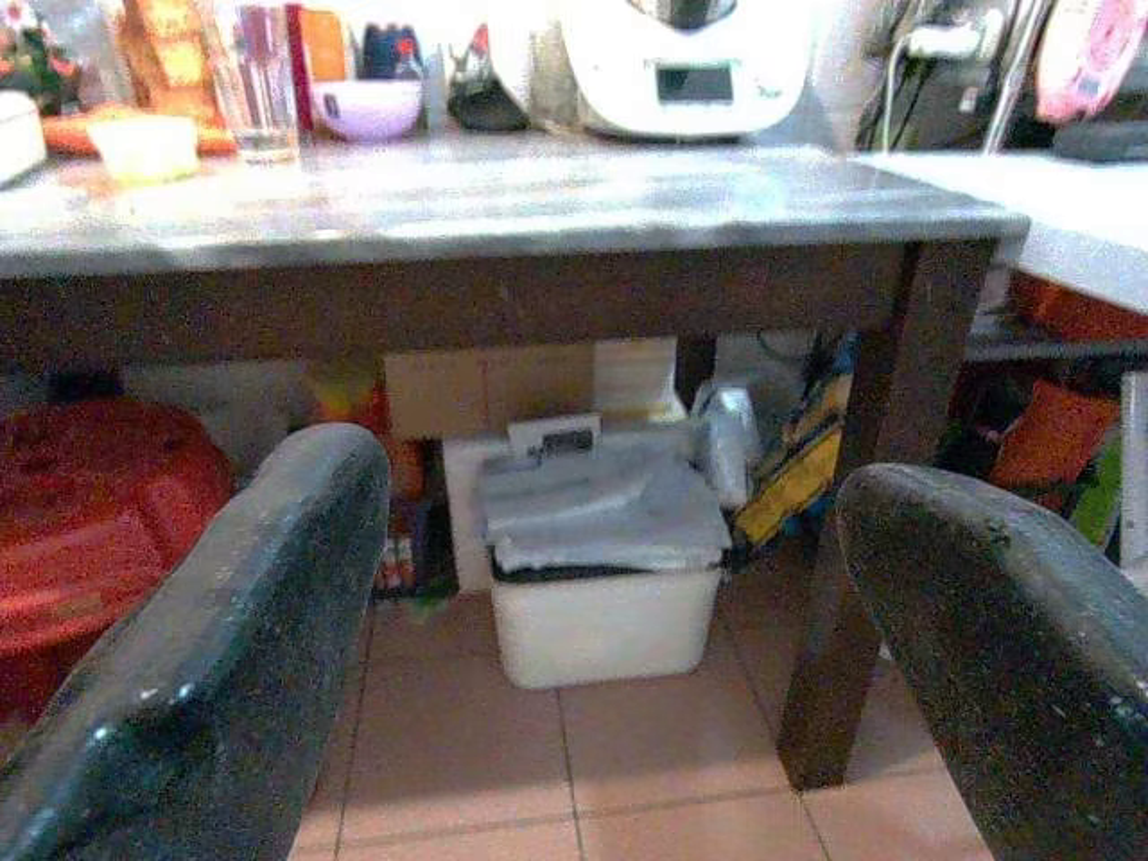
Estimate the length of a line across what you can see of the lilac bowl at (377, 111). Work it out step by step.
Real size ≈ 12.1 cm
Endpoints: (314, 111), (418, 111)
Size in the image = 418 - 314 = 104 px
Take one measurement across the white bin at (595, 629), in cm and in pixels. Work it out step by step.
Real size ≈ 28.9 cm
Endpoints: (498, 635), (709, 623)
Size in the image = sqrt((709 - 498)^2 + (635 - 623)^2) = 211 px
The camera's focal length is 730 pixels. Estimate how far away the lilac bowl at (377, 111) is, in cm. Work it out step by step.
Depth = focal length * real size / size in the image = 730 * 12.1 / 104 = 84.9 cm
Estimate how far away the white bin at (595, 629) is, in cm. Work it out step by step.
Depth = focal length * real size / size in the image = 730 * 28.9 / 211 = 100.0 cm
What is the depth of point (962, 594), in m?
0.08
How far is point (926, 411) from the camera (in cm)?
63.0
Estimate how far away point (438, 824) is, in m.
0.87
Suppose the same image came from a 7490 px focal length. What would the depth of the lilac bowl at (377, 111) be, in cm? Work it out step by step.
Depth = focal length * real size / size in the image = 7490 * 12.1 / 104 = 871.4 cm
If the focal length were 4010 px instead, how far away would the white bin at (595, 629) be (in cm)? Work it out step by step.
Depth = focal length * real size / size in the image = 4010 * 28.9 / 211 = 549.2 cm
